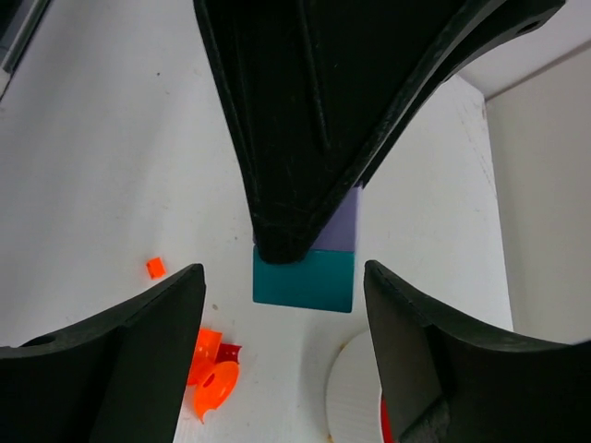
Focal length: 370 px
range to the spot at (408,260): 48.9 centimetres.
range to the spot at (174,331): 11.1 centimetres.
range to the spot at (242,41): 8.8 centimetres.
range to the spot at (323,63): 8.6 centimetres.
